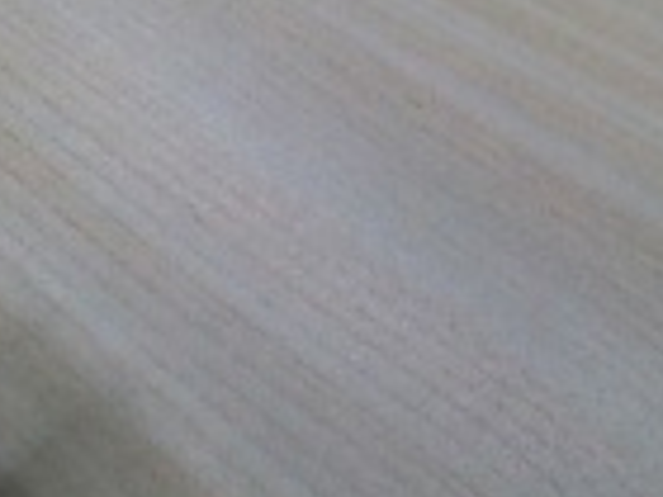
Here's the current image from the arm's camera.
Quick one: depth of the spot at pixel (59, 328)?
11.0cm, roughly.
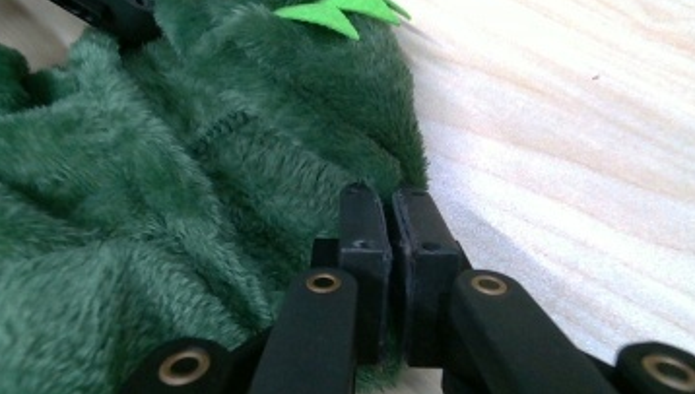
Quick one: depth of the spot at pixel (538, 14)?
14.3cm, roughly.
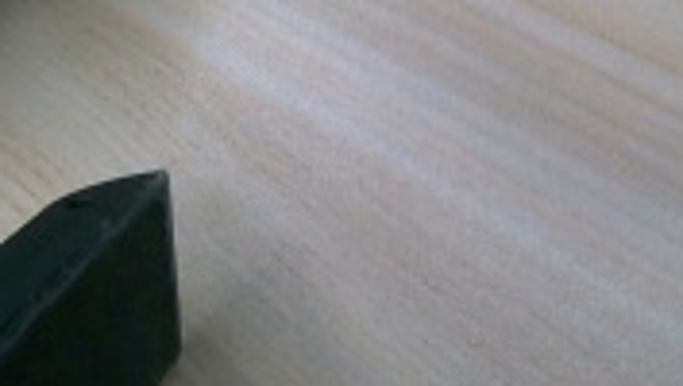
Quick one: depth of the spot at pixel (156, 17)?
12.9cm, roughly.
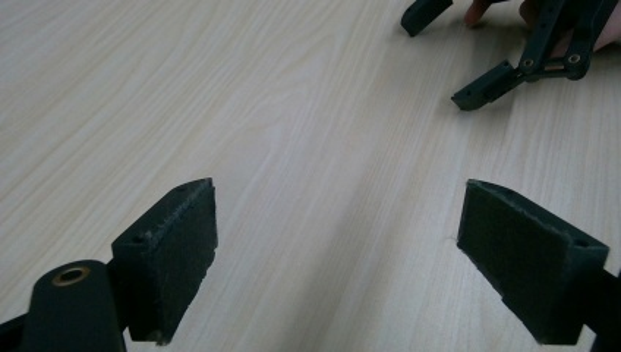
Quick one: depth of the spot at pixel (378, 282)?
18.0cm, roughly.
